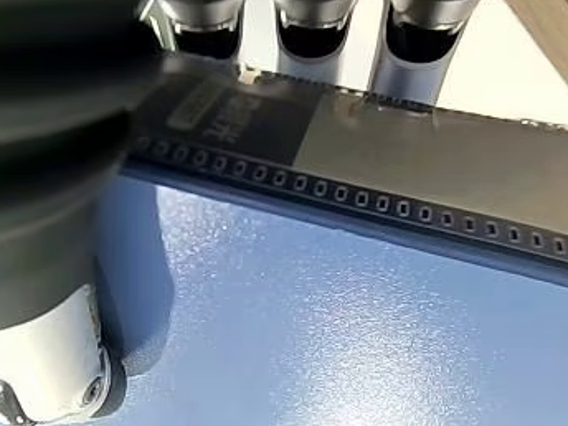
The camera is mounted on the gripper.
[INFO] estimated 3D distance, the spot at column 293, row 149 to the spot at column 502, row 288: 1.8in.
[INFO] nearer item, the spot at column 355, row 413 vs the spot at column 293, row 149: The spot at column 293, row 149.
[INFO] farther of the spot at column 17, row 174 and the spot at column 502, row 288: The spot at column 502, row 288.
[INFO] estimated depth of the spot at column 50, row 298: 3.5in.
